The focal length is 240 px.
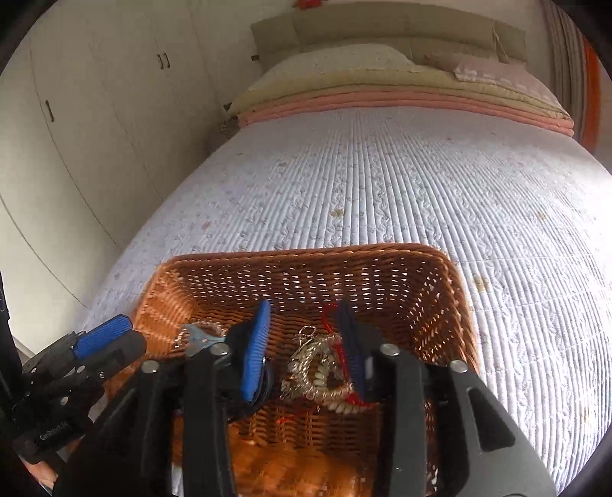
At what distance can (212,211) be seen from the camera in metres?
0.417

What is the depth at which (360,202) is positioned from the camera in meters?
0.340

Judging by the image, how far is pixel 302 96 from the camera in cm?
81.4

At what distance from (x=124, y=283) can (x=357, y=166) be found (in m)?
0.489

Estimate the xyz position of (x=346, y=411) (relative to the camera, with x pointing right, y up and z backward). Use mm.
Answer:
(30, -114, -136)

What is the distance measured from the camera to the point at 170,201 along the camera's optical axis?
516 mm

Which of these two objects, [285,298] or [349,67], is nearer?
[285,298]

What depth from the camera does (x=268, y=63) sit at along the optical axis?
1186mm

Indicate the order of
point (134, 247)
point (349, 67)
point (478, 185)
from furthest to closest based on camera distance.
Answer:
point (349, 67)
point (134, 247)
point (478, 185)

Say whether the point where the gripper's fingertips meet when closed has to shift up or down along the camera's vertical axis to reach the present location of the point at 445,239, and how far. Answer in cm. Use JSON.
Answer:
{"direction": "up", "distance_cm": 4.9}

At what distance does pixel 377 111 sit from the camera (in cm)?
70.9

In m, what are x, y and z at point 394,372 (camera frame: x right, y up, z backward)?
(0.030, -0.041, -0.067)

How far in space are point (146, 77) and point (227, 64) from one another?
68.5cm

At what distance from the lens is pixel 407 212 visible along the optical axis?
0.303 metres

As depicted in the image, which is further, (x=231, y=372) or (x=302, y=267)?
(x=302, y=267)

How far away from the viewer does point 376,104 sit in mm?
764

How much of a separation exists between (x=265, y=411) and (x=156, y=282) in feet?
0.562

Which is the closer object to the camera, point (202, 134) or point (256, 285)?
point (256, 285)

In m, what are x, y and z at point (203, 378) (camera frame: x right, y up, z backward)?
(-0.033, -0.042, -0.064)

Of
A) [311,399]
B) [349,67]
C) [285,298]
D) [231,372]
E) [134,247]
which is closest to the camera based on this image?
[231,372]

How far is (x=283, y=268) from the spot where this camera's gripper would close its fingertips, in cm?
7.7

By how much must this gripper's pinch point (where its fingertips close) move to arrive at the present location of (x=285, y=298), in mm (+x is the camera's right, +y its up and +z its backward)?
(-19, -9, -87)

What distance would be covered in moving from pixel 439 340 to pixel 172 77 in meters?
1.810

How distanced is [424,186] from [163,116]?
149.0 centimetres

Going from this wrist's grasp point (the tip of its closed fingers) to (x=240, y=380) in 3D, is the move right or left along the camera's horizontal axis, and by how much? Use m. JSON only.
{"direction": "left", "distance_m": 0.022}

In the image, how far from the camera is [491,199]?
0.941ft

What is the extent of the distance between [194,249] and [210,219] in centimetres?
7.6
